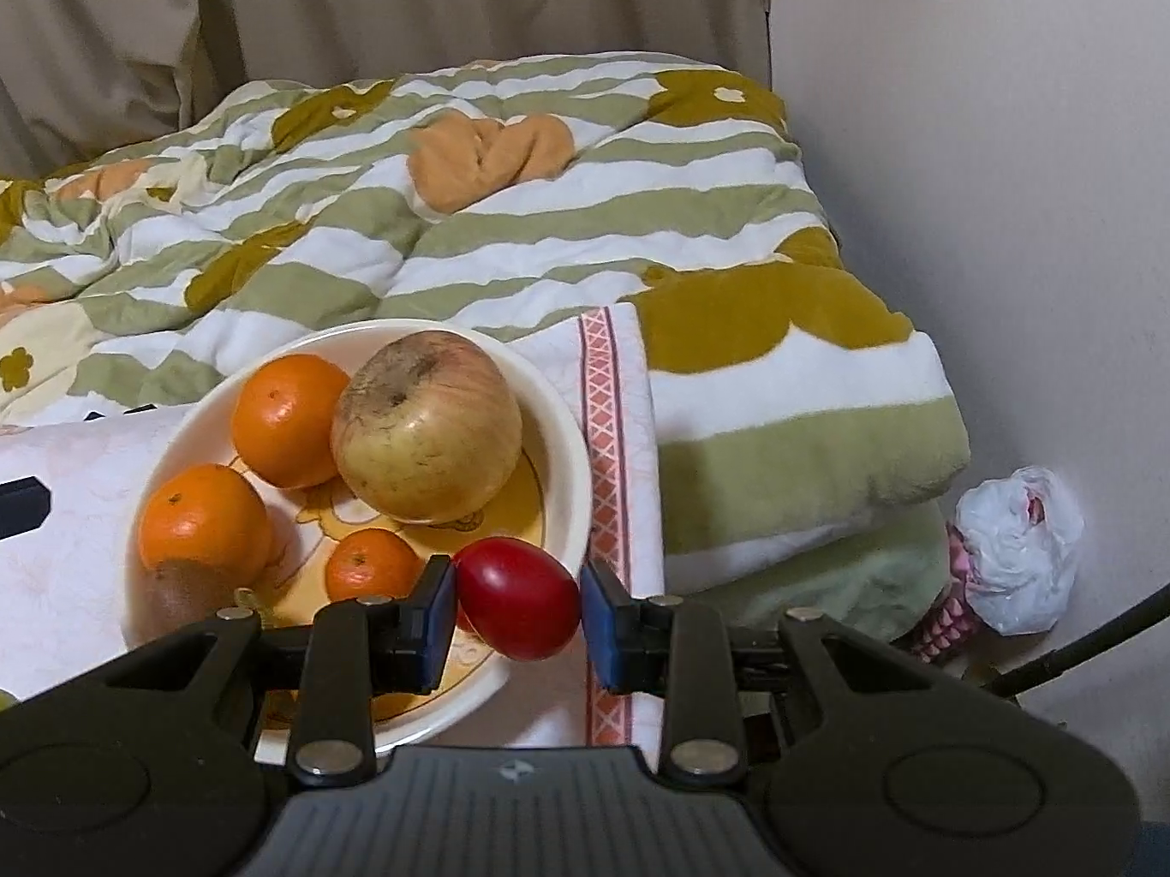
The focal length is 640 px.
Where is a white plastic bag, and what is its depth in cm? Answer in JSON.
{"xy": [1020, 554], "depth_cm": 43.4}
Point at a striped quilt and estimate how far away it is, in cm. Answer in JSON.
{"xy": [420, 254], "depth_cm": 71.4}
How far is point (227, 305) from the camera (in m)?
0.640
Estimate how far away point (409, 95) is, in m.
0.965
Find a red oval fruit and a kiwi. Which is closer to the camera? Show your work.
Red oval fruit: pixel (519, 597), depth ~ 13.2 cm
Kiwi: pixel (185, 593), depth ~ 17.8 cm
Depths: 13.2 < 17.8
Closer: red oval fruit
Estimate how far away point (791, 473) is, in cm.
37.5
